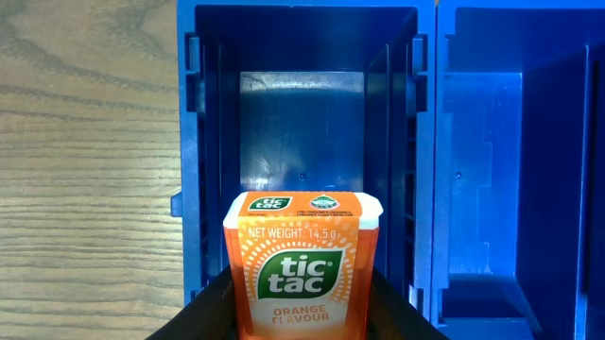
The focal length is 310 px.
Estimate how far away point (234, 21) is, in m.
0.12
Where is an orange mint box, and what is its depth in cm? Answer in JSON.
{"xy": [301, 234], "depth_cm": 6.8}
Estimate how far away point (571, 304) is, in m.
0.16
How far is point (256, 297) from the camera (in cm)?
7.4
